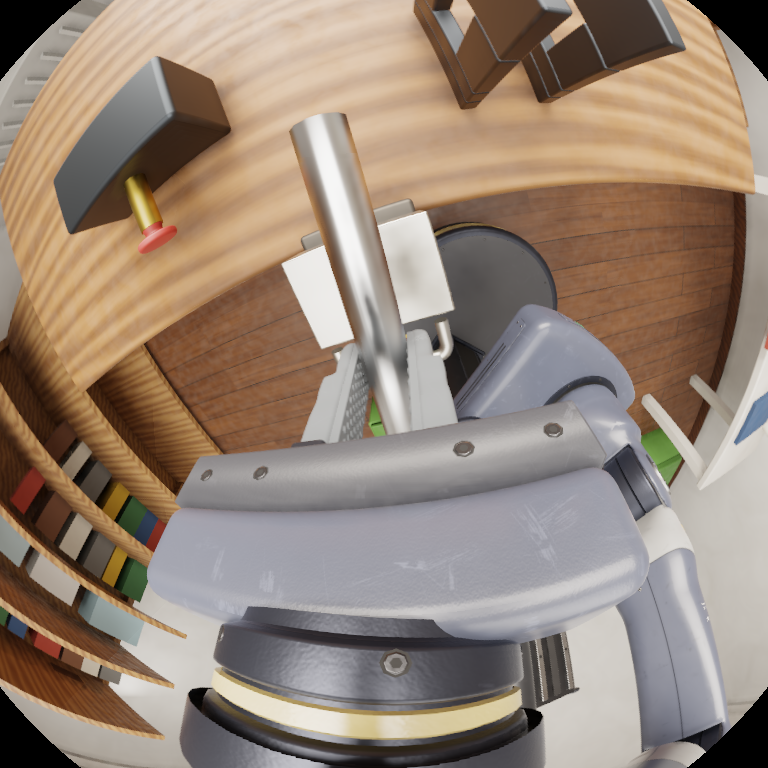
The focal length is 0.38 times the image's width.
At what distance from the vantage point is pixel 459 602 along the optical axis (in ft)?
0.112

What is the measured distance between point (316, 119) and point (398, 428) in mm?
147

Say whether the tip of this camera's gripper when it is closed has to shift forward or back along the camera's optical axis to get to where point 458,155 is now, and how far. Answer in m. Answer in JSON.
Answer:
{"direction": "forward", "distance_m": 0.096}

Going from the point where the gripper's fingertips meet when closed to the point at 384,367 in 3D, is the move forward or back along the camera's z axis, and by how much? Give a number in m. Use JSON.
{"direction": "back", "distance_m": 0.022}

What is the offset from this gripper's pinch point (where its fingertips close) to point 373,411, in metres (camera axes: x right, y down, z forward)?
(-0.049, 0.138, 1.147)

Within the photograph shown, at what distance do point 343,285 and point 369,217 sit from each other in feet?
0.097

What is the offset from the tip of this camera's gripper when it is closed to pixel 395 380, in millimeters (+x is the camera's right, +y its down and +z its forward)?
(3, 15, -18)

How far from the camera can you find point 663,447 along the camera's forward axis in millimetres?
1379

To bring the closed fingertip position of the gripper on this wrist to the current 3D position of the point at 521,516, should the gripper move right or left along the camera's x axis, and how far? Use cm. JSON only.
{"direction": "right", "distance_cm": 2.1}

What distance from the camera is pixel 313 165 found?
86mm

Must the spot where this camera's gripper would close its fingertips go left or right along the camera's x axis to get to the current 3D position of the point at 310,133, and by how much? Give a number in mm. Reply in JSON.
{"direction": "left", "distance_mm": 29}

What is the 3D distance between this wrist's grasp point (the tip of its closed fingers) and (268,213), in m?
0.273

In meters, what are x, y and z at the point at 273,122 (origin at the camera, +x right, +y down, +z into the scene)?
(-0.127, -0.301, 0.228)

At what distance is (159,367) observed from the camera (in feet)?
4.489

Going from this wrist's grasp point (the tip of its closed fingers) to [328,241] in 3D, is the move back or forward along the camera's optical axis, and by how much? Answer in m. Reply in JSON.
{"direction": "back", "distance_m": 0.051}

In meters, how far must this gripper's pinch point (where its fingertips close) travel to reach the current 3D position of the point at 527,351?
0.271

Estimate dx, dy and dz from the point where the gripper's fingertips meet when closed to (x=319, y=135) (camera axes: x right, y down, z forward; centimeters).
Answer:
(-2.6, -7.3, -7.7)

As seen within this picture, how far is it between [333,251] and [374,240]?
1.7 centimetres

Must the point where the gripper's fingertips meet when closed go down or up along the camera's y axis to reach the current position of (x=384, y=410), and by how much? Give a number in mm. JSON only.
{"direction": "down", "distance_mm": 30}

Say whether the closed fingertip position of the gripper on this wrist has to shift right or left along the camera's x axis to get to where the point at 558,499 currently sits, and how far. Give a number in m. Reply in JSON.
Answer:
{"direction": "right", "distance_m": 0.029}
